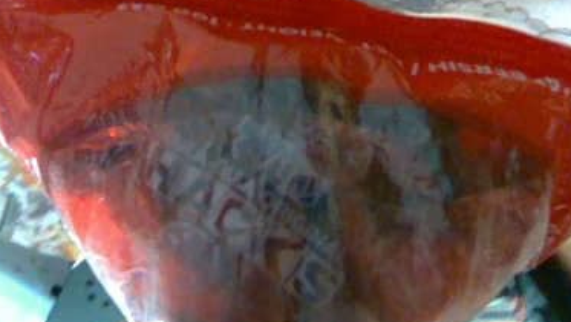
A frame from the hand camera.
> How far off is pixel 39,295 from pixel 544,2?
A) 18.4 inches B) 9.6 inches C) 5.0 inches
A
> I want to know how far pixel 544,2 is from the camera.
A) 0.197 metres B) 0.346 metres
B
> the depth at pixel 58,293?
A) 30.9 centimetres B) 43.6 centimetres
B
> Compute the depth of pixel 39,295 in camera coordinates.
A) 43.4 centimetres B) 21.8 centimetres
A
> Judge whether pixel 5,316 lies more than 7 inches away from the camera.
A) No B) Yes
B
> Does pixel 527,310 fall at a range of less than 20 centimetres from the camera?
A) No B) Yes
A
